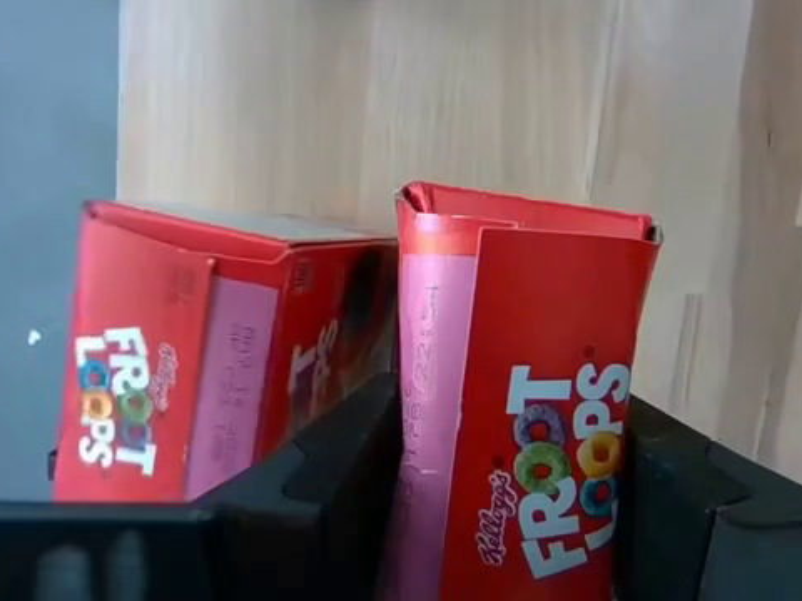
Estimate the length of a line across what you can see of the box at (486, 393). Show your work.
Actual span ≈ 3.1 cm
Endpoints: (402, 390), (626, 399)
Span in pixels = √((626 - 402)² + (399 - 390)²) = 224 px
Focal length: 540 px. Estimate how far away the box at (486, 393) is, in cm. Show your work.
Distance = focal length · actual span / span in pixels = 540 · 3.1 / 224 = 7.5 cm
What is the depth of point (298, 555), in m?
0.049
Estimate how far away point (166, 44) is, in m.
0.221
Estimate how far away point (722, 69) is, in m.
0.321
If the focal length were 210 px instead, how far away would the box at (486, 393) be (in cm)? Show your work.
Distance = focal length · actual span / span in pixels = 210 · 3.1 / 224 = 2.9 cm
